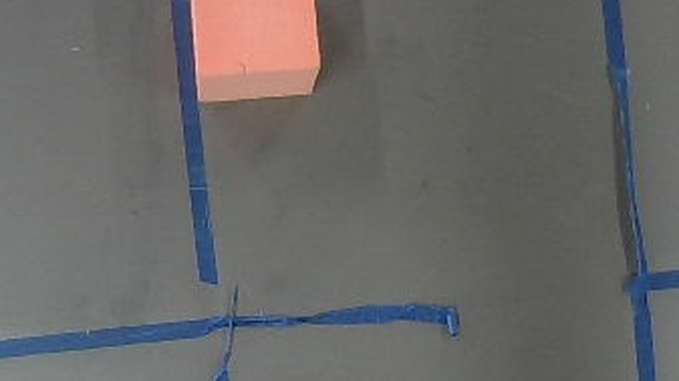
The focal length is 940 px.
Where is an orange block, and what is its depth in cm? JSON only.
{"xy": [252, 23], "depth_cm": 45.8}
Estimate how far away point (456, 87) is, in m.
0.518
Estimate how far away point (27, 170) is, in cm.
51.7
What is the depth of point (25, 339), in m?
0.519
